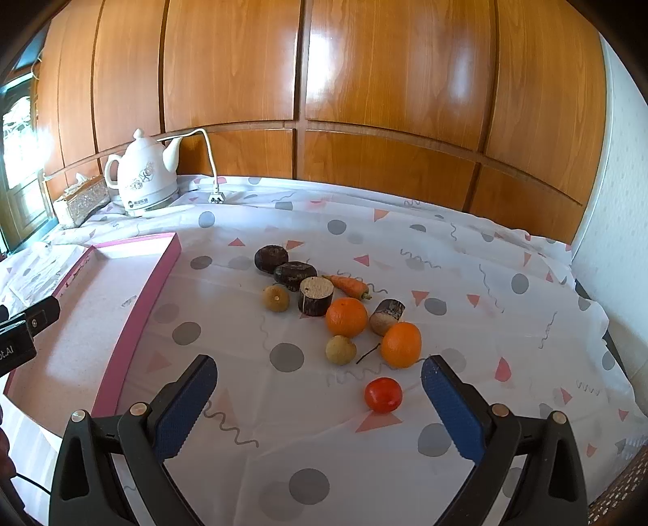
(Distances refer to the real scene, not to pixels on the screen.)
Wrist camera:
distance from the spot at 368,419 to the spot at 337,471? Just about 4.8 centimeters.
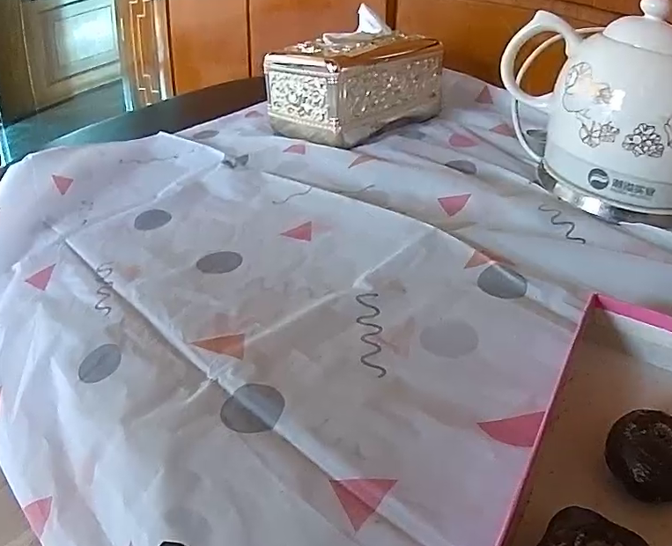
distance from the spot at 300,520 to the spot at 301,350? Just about 10.0 centimeters.
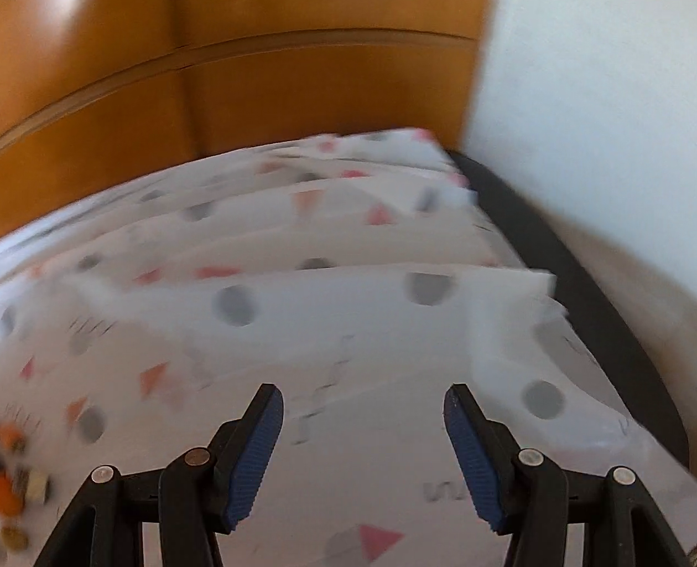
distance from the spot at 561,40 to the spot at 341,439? Just about 45.1 centimeters.
